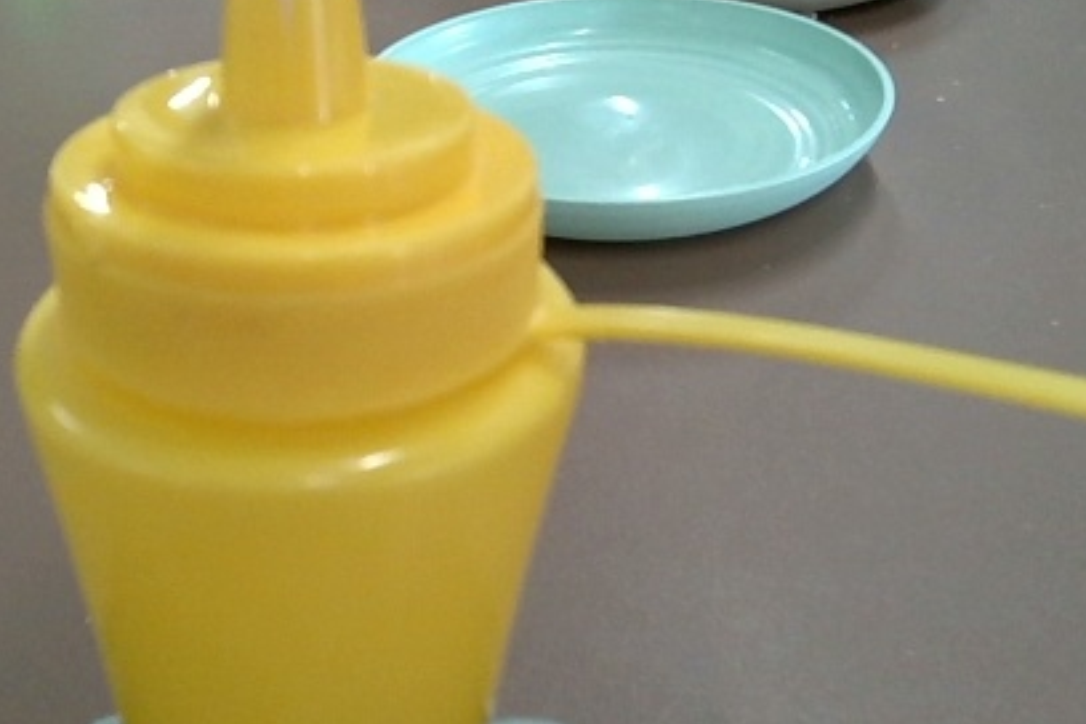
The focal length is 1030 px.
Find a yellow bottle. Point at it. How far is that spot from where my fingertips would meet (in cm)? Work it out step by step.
Where the fingertips would meet: at (343, 680), depth ≈ 16.4 cm
Yellow bottle: at (294, 395), depth ≈ 6.6 cm
Forward = object depth - fingertip depth = 6.6 - 16.4 = -9.8 cm
Right of the fingertips ≈ 0.3 cm
Down from the fingertips ≈ -5.4 cm
Distance = sqrt(forward^2 + right^2 + down^2) = sqrt((-9.8)^2 + 0.3^2 + (-5.4)^2) = 11.2 cm
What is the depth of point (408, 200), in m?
0.07
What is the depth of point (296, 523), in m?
0.07
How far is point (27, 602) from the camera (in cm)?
23.5
